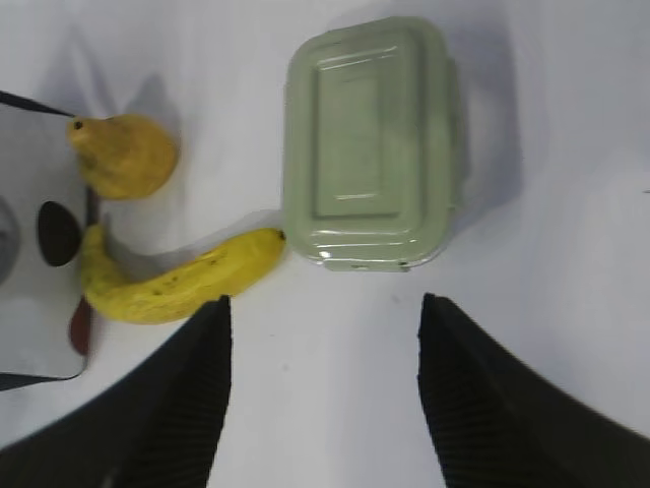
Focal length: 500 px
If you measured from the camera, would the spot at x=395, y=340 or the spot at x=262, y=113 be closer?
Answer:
The spot at x=395, y=340
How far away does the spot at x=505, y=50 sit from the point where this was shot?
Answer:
0.316 m
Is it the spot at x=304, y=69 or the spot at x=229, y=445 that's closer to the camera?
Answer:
The spot at x=304, y=69
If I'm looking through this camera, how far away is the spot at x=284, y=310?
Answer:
0.356 m
